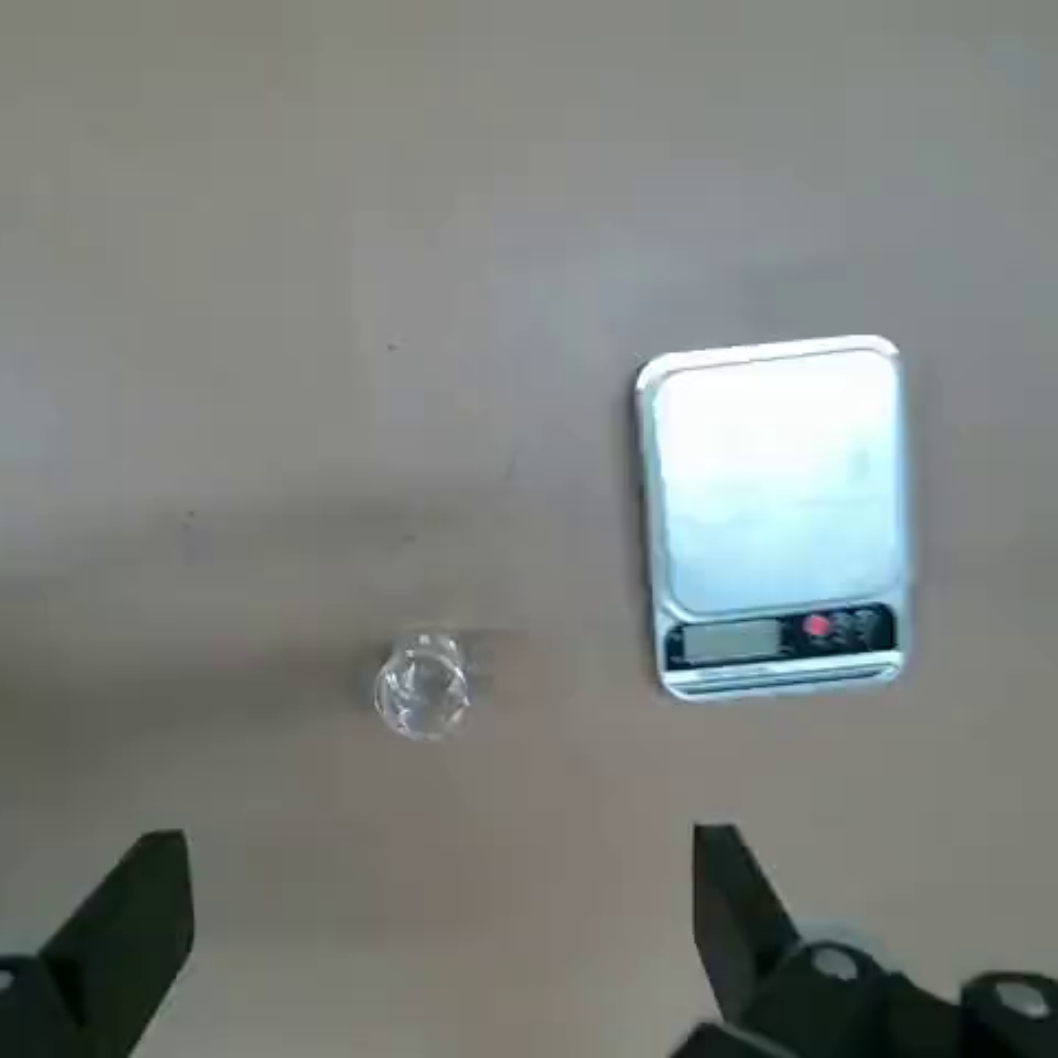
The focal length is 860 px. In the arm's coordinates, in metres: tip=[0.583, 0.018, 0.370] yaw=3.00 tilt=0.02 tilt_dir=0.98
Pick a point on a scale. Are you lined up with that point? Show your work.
Scale: at (770, 441)
Where the gripper would land: (488, 546)
Gap right in the image ≈ 0.158 m
Gap up in the image ≈ 0.062 m
Image right, in the arm's axes = (cos(yaw), sin(yaw)) = (cos(3.00), sin(3.00)) = (-0.990, 0.141)
Image up, in the arm's axes = (-sin(yaw), cos(yaw)) = (-0.141, -0.990)
Move = gap right · image right + gap up · image up = 0.158 · (-0.990, 0.141) + 0.062 · (-0.141, -0.990) = (-0.165, -0.039) m
New position = tip + move = (0.583, 0.018) + (-0.165, -0.039) = (0.418, -0.021) m
Distance to move = √((-0.165)² + (-0.039)²) = 0.170 m
Lined up (within 0.02 m)? 0.170 ≥ 0.02, so no
